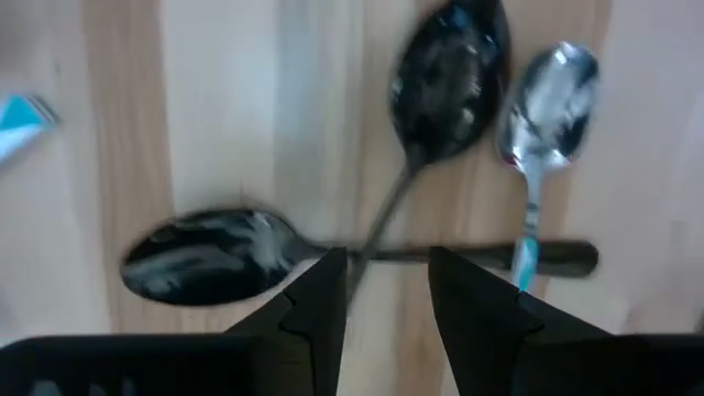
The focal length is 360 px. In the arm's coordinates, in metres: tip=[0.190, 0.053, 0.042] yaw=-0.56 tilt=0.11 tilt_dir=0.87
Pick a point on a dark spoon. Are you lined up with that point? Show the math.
Dark spoon: pixel (223, 253)
Where the gripper would land: (376, 216)
Gap right in the picture ≈ -0.061 m
Gap up in the picture ≈ -0.008 m
Picture right, in the arm's axes = (cos(yaw), sin(yaw)) = (cos(-0.56), sin(-0.56)) = (0.847, -0.531)
Picture up, in the arm's axes = (-sin(yaw), cos(yaw)) = (0.531, 0.847)
Move = gap right × picture right + gap up × picture up = -0.061 × (0.847, -0.531) + (-0.008) × (0.531, 0.847) = (-0.056, 0.026) m
New position = tip + move = (0.190, 0.053) + (-0.056, 0.026) = (0.134, 0.079) m
Length of the move = √((-0.056)² + 0.026²) = 0.062 m
Lined up (within 0.02 m)? 0.062 ≥ 0.02, so no
